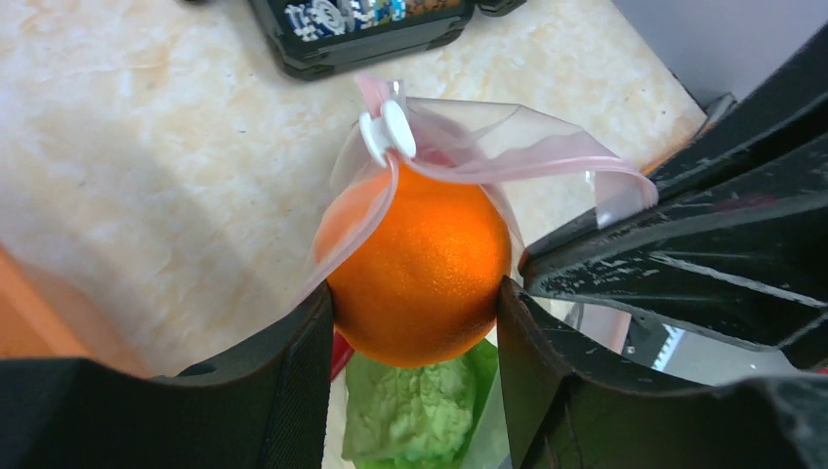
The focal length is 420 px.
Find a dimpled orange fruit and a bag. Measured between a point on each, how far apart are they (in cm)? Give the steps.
Dimpled orange fruit: pixel (415, 283), depth ≈ 12.6 cm
Bag: pixel (498, 147), depth ≈ 12.9 cm
Gap in the image plane ≈ 4.8 cm
Depth gap = 12.9 − 12.6 = 0.3 cm
Distance = √(gap in the image plane² + depth gap²) = √(4.8² + 0.3²) = 4.8 cm
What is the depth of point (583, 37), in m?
0.561
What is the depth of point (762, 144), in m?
0.106
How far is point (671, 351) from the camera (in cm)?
49.5
